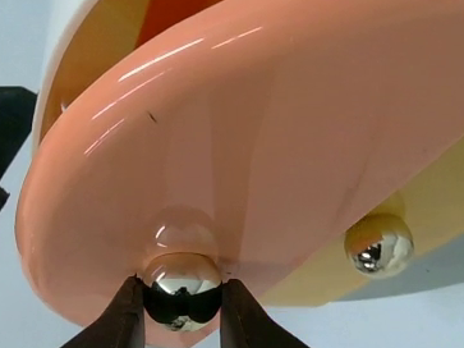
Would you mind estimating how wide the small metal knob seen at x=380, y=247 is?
2.2 cm
